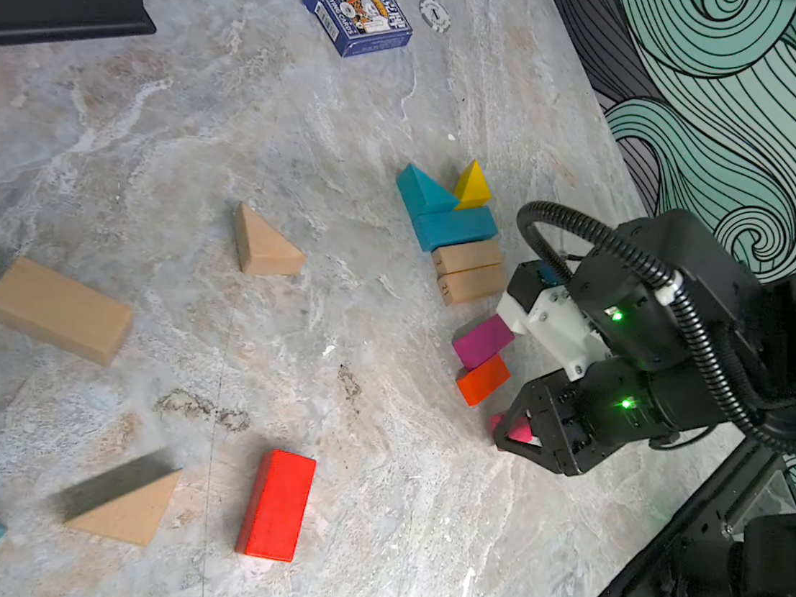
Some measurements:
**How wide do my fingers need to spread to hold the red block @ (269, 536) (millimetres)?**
32

